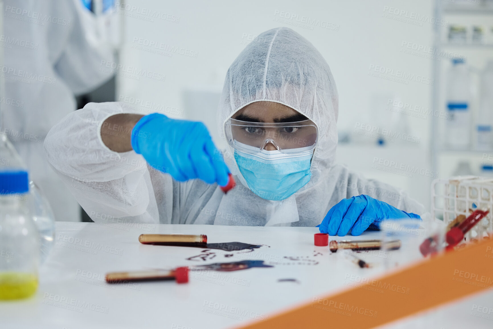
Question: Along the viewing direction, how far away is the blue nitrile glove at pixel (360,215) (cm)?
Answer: Approx. 88.1 cm.

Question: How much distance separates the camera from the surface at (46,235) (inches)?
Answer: Approx. 27.6 in.

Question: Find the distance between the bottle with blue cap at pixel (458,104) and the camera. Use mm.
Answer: Approx. 1634 mm.

